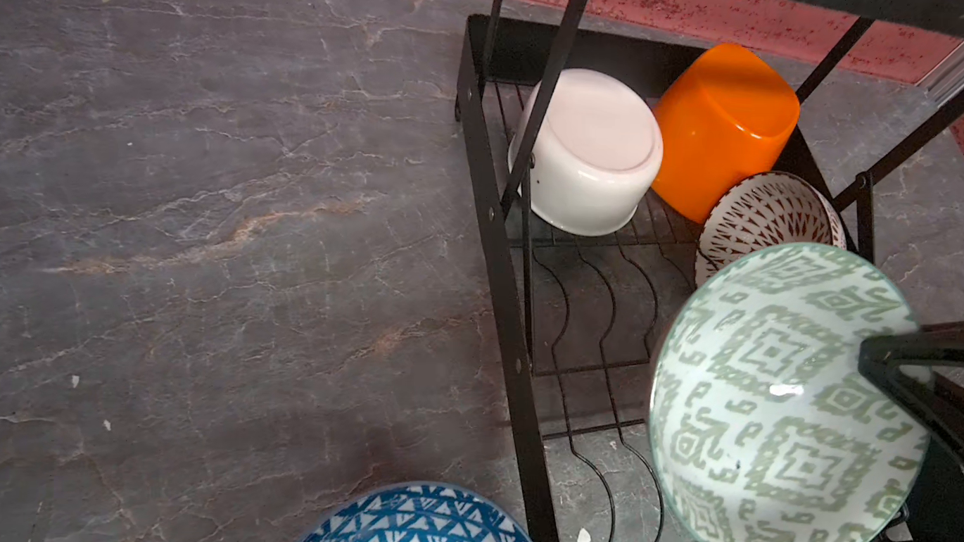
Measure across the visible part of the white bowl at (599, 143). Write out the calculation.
Physical span ≈ 10.7 cm
Edge pixels: (568, 231), (623, 83)
Apparent span = √((623 - 568)² + (231 - 83)²) = 158 px
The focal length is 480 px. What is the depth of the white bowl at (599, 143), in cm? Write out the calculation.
Distance = focal length · physical span / apparent span = 480 · 10.7 / 158 = 32.5 cm
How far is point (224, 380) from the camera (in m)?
0.27
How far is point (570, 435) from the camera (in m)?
0.30
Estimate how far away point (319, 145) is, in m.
0.35
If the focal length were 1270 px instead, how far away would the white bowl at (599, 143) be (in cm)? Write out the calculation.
Distance = focal length · physical span / apparent span = 1270 · 10.7 / 158 = 86.0 cm
